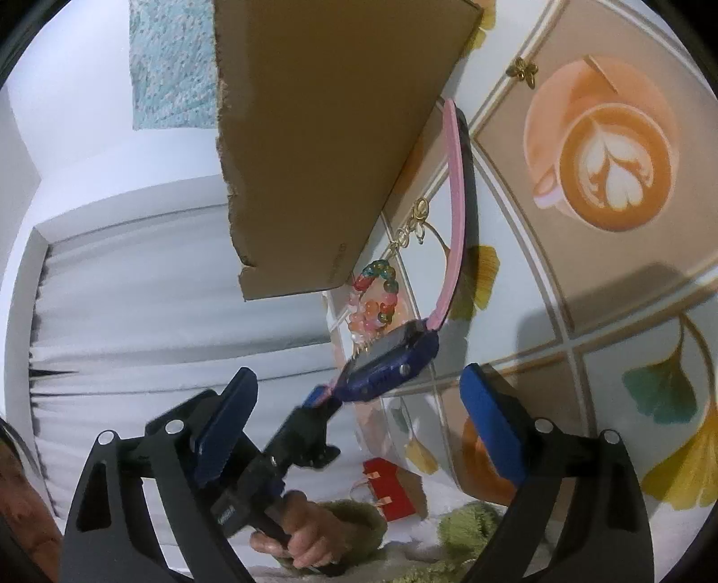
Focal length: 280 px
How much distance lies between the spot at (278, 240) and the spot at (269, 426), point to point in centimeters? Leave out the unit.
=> 126
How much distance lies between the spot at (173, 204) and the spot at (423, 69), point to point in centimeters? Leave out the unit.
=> 189
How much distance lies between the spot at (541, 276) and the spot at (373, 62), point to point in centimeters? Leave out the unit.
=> 12
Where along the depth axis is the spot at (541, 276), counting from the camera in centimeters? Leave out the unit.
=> 9
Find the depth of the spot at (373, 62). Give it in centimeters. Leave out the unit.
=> 9
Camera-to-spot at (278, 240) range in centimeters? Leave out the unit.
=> 20
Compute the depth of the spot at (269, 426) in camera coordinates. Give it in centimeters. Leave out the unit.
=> 120
